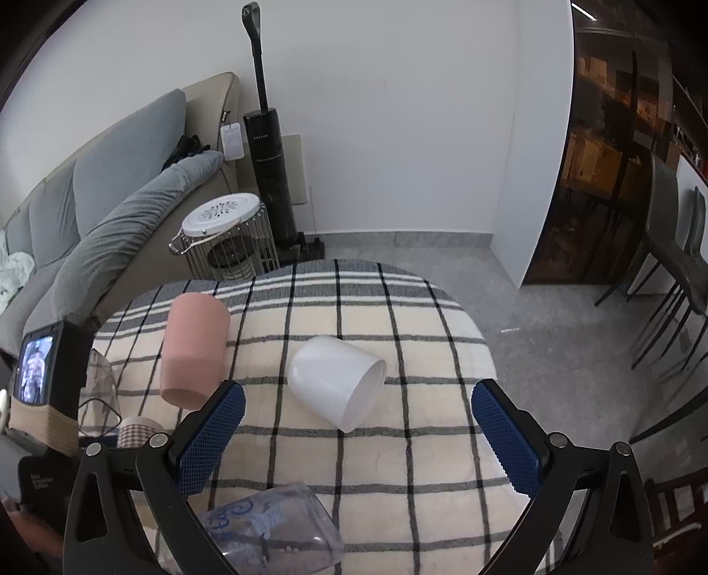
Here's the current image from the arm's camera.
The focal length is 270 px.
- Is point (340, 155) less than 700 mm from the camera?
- Nope.
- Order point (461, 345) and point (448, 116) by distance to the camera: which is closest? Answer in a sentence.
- Point (461, 345) is the nearer one.
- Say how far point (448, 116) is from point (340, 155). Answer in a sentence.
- The distance is about 497 mm.
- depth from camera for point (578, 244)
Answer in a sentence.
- I'd say 1010 mm.
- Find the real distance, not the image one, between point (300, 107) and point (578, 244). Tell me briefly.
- Around 1434 mm.
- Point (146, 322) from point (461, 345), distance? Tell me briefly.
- About 446 mm, straight-line.
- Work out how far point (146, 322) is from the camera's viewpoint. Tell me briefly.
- Maybe 329 mm.
